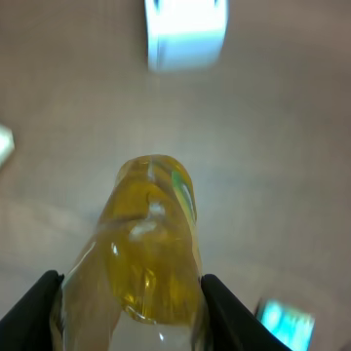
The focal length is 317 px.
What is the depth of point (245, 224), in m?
0.364
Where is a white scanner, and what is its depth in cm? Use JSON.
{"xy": [187, 36], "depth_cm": 34.7}
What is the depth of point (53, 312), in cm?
8.0
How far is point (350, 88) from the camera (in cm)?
39.9
